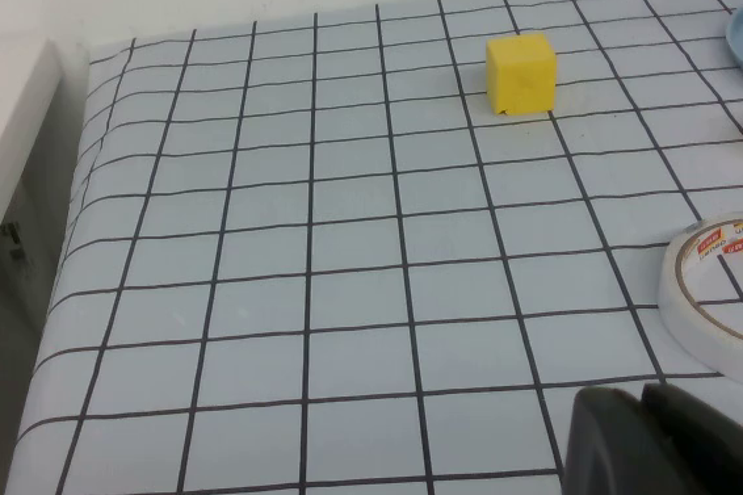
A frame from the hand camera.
**Does the yellow cube measure less than 2.6 centimetres from side to side? Answer yes or no.**
no

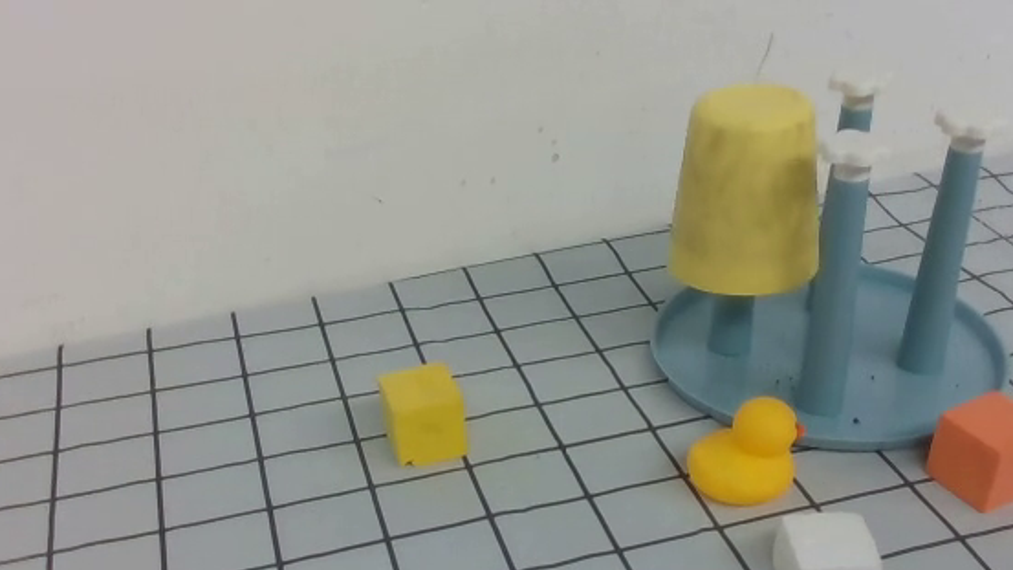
**Does the cup measure less than 10 centimetres from side to side? Answer yes or no.**
yes

